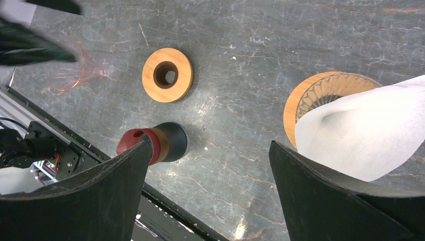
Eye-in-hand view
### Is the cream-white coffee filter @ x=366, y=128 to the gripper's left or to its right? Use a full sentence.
Measured against the claw, the cream-white coffee filter @ x=366, y=128 lies right.

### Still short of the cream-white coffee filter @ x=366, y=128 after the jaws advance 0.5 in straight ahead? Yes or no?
Yes.

